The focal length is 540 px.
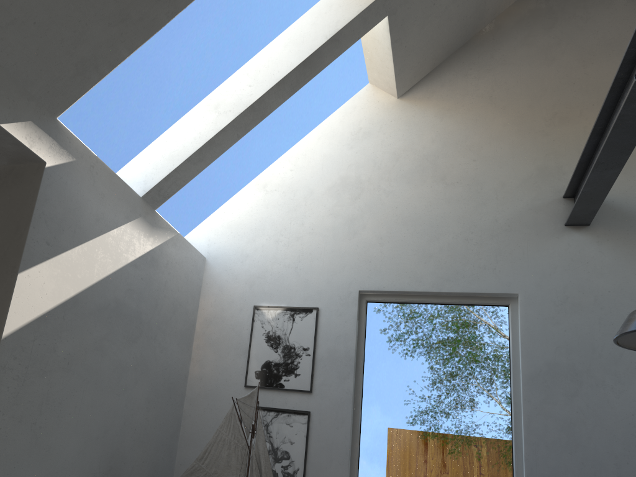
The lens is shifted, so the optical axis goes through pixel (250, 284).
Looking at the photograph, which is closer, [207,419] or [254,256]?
[207,419]

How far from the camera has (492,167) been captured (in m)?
3.67

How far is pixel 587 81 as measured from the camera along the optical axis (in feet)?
12.0

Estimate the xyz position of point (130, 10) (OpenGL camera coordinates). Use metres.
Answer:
(-0.51, 1.19, -2.37)

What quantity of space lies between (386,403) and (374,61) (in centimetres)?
239

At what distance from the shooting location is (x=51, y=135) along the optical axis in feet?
8.24

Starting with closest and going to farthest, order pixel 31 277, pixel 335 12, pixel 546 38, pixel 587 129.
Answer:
pixel 31 277 < pixel 335 12 < pixel 587 129 < pixel 546 38

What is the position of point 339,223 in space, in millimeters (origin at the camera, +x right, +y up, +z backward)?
(640, 442, -3898)

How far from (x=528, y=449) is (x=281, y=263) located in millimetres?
1931

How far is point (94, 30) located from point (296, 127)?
10063mm

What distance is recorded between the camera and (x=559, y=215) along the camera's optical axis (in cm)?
344

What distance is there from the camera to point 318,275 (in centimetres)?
382

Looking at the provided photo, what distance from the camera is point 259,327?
3.83m

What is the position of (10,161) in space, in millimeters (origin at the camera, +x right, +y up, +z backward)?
(-1105, 570, -2514)

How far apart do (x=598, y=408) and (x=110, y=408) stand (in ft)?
8.91

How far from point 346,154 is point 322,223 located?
1.91ft

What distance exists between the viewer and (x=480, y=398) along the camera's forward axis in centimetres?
333

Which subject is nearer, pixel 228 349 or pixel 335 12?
pixel 335 12

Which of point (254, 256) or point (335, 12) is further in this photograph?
point (254, 256)

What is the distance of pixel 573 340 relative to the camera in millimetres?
3188

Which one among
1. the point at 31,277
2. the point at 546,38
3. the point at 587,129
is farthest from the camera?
the point at 546,38

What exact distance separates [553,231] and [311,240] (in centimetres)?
155

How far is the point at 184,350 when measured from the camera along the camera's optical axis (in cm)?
383
